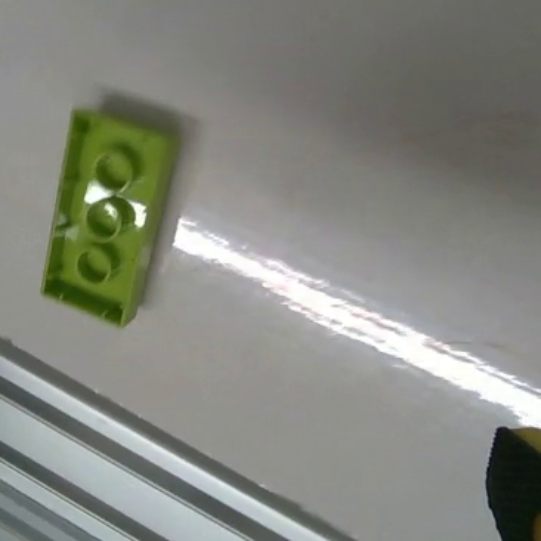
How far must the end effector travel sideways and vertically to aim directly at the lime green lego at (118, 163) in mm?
36 millimetres left, then 16 millimetres up.
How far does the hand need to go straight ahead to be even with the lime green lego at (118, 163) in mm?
Approximately 97 millimetres.
